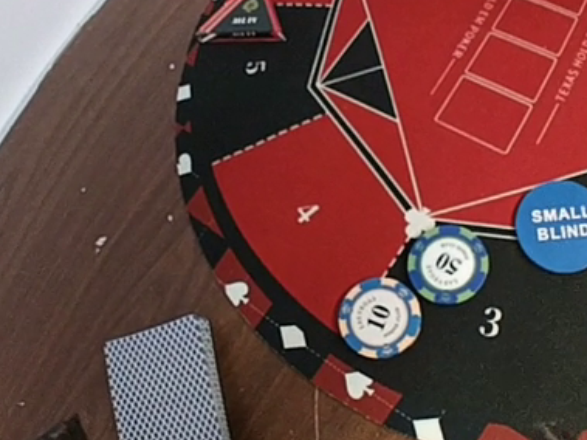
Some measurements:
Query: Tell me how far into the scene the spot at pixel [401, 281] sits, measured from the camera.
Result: roughly 10.1 inches
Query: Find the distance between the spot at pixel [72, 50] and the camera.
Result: roughly 16.7 inches
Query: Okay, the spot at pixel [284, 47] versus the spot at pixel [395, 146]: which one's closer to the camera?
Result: the spot at pixel [395, 146]
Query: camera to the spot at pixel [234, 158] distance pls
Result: roughly 12.5 inches
